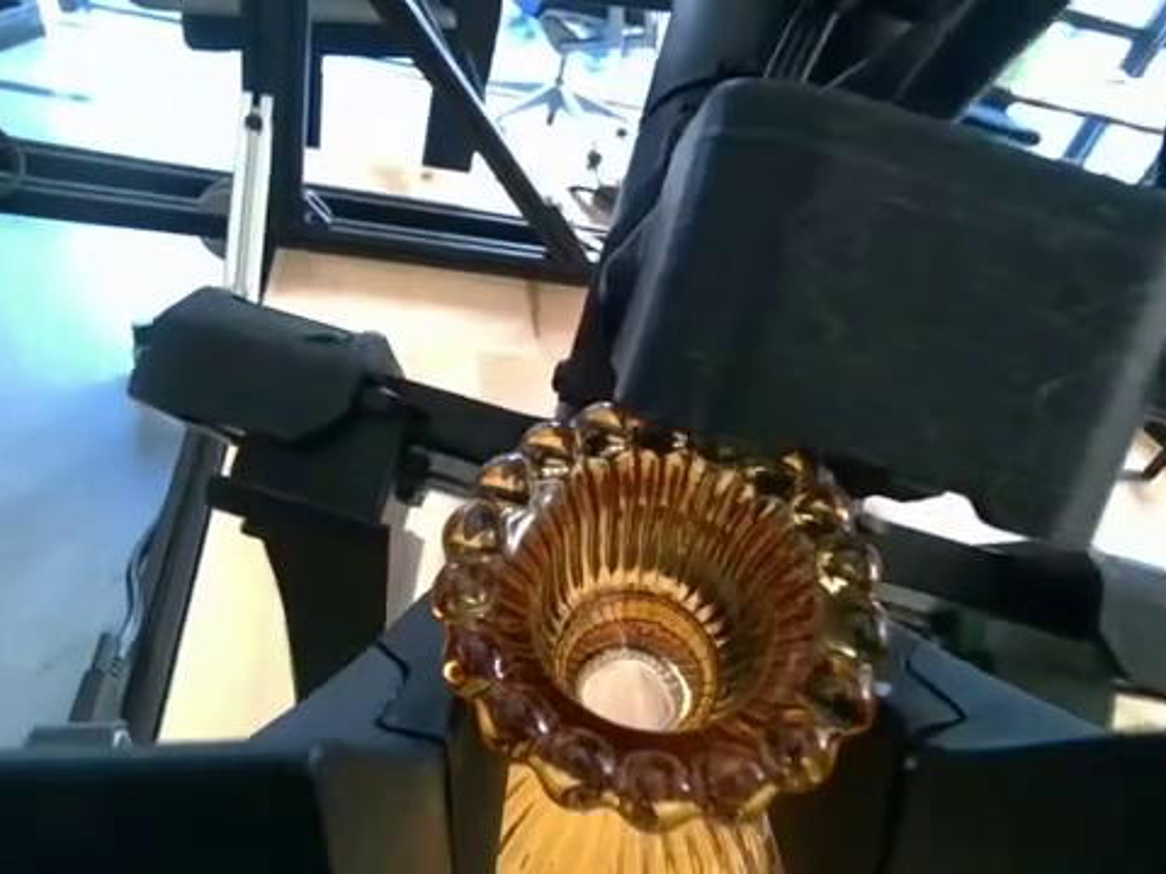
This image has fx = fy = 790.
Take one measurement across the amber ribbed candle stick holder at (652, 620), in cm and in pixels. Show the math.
Real size: about 3.7 cm
Opposite edges: (443, 638), (885, 638)
Apparent size = 885 - 443 = 442 px
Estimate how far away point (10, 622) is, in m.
1.180
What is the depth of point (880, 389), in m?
0.073
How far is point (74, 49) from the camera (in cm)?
274.6
